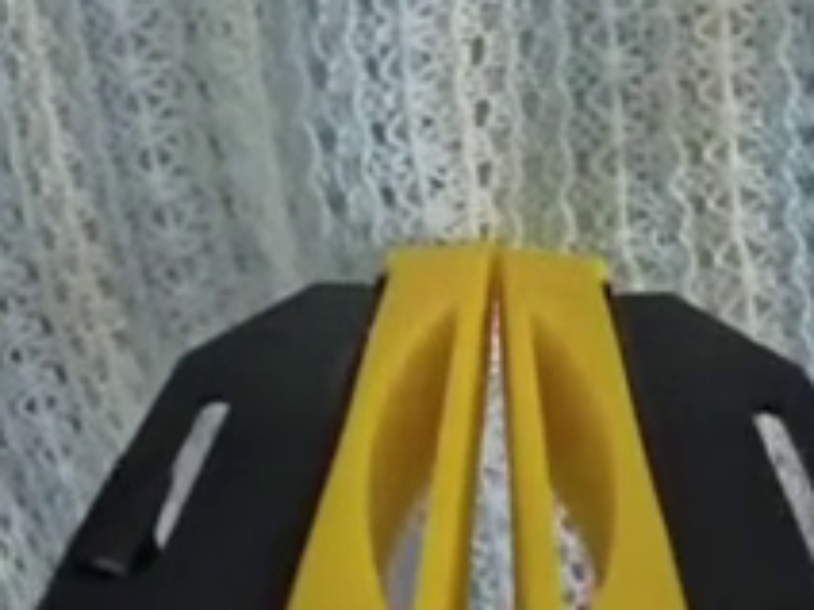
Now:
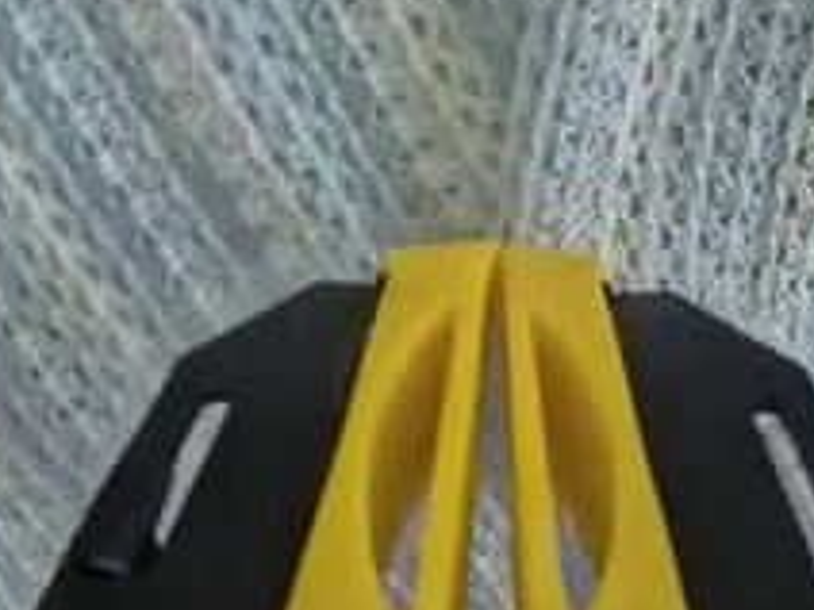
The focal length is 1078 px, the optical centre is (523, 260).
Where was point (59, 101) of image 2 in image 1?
[130, 101]
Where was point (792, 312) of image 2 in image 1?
hidden
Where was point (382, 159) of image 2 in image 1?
hidden
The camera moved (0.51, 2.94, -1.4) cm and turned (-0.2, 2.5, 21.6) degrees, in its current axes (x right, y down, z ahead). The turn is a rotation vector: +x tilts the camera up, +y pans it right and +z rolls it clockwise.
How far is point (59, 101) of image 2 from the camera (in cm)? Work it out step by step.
Same point in image 1: (130, 101)
Lens distortion: too large to triangulate
Estimated depth ~ 18.4 cm
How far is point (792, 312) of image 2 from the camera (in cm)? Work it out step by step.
Same point in image 1: hidden, so can't triangulate
Estimated depth ~ 21.5 cm
